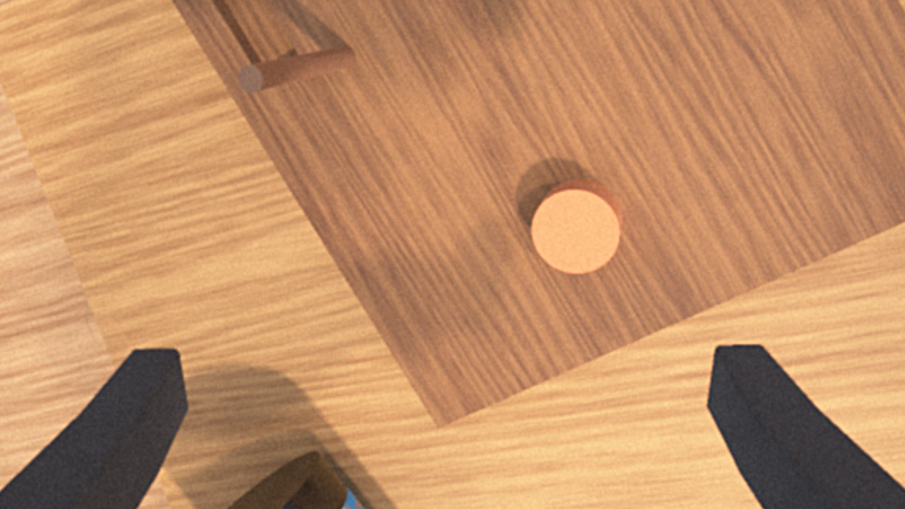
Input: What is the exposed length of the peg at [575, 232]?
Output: 0.5 inches
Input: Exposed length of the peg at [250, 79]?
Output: 2.4 inches
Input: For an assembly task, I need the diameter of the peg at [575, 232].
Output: 0.9 inches
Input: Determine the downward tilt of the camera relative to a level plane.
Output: 67 deg
